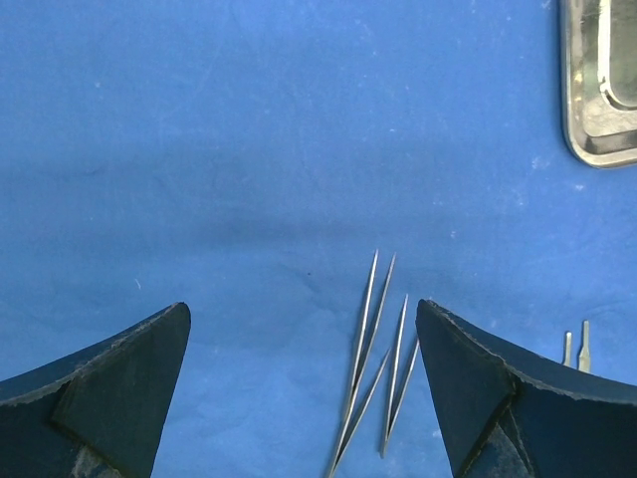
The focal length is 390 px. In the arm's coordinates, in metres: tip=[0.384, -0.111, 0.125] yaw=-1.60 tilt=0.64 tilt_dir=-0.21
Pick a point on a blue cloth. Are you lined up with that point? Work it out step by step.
Blue cloth: pixel (220, 156)
Where the gripper would land, going straight down: (288, 248)
Error right in the picture: about -0.040 m
Error up in the picture: about 0.056 m
Picture right, in the arm's axes = (cos(yaw), sin(yaw)) = (cos(-1.60), sin(-1.60)) = (-0.029, -1.000)
Picture up, in the arm's axes = (-sin(yaw), cos(yaw)) = (1.000, -0.029)
Move = error right * picture right + error up * picture up = -0.040 * (-0.029, -1.000) + 0.056 * (1.000, -0.029) = (0.057, 0.038) m
New position = tip + move = (0.384, -0.111) + (0.057, 0.038) = (0.441, -0.073) m
Length of the move = sqrt(0.057^2 + 0.038^2) = 0.069 m
Lined up (within 0.02 m)? 0.069 >= 0.02, so no
